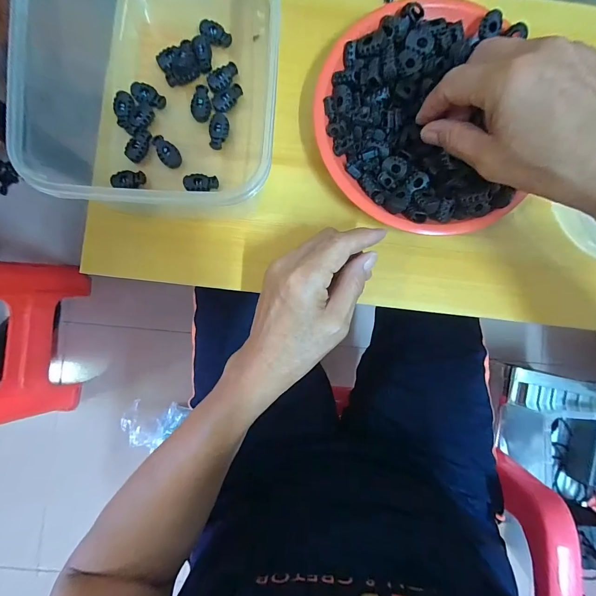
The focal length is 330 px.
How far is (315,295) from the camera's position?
217mm

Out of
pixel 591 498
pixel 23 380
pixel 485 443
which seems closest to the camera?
pixel 485 443

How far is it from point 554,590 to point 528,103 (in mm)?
441

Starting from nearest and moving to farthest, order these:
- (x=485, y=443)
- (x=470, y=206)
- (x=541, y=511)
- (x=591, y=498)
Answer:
(x=470, y=206)
(x=541, y=511)
(x=485, y=443)
(x=591, y=498)

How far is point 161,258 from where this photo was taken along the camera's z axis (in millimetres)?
304

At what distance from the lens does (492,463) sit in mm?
404

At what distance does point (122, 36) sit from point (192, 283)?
0.227 meters

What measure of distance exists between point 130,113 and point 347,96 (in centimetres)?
18.7

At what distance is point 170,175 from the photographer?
0.933 feet

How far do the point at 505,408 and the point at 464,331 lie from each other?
268 millimetres

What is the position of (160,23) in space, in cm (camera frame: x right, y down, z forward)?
(-12.0, -24.0, 28.4)

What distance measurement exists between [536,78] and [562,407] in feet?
2.146

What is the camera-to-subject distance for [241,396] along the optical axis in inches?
9.42

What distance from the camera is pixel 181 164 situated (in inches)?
11.25

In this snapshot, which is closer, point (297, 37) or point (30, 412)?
point (297, 37)

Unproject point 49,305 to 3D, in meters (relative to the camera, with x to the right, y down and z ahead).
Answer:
(-0.528, 0.016, 0.694)

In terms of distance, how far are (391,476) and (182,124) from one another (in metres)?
0.420

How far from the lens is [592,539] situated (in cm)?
51.3

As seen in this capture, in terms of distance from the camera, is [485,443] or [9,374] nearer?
[485,443]

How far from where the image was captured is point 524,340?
828 mm

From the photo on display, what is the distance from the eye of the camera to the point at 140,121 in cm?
28.0

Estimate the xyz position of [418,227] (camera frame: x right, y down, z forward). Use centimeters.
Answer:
(10.0, -5.8, 27.0)

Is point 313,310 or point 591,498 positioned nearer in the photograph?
point 313,310
